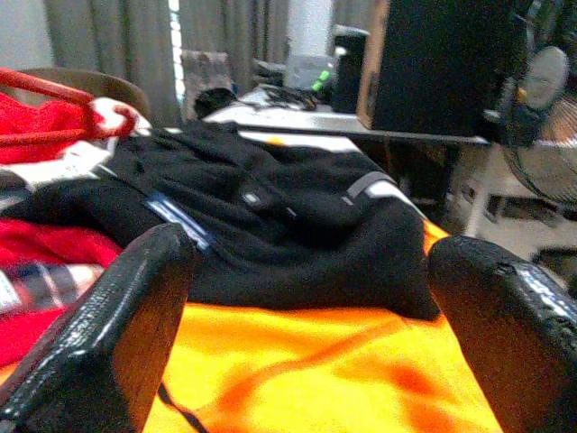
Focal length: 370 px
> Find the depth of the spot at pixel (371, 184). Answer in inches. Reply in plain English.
Relative to the camera, the spot at pixel (371, 184) sits at a depth of 11.4 in.
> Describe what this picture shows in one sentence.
Two dark gripper fingers reach over a pile of black, red, plaid and bright orange fabric, with a cluttered white desk, curtains and a fan in the background.
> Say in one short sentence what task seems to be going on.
The gripper seems to be about to pick up or sort pieces of clothing or fabric.
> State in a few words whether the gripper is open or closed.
Wide open.
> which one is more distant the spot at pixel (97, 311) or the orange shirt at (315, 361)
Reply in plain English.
When the spot at pixel (97, 311) and the orange shirt at (315, 361) are compared by camera distance, the farther is the orange shirt at (315, 361).
